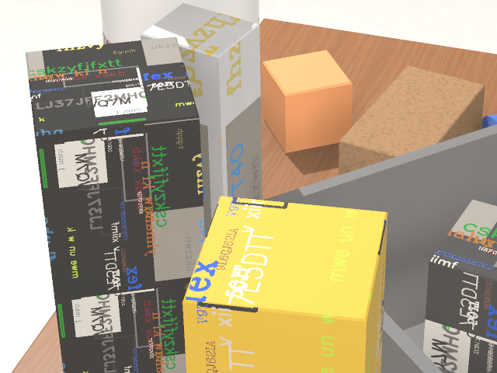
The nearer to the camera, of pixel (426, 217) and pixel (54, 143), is pixel (54, 143).
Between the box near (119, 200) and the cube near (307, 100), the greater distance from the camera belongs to the cube.
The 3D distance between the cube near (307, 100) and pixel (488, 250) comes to 231 millimetres.
